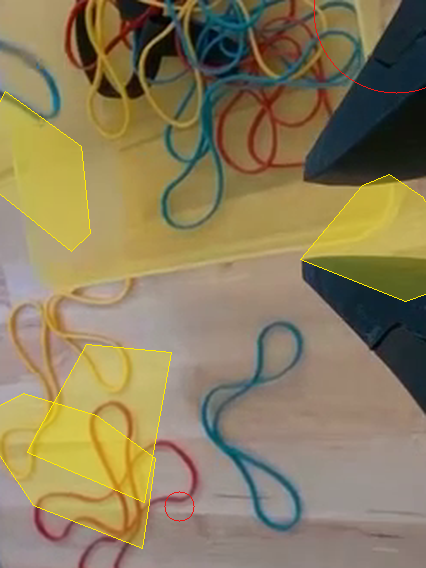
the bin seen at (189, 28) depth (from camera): 27.1 cm
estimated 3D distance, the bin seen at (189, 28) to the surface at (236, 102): 4.3 cm
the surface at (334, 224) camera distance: 27.6 cm
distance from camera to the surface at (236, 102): 29.0 cm
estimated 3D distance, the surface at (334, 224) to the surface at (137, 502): 21.6 cm
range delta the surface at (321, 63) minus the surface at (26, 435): -14.0 cm
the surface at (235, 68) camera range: 27.6 cm
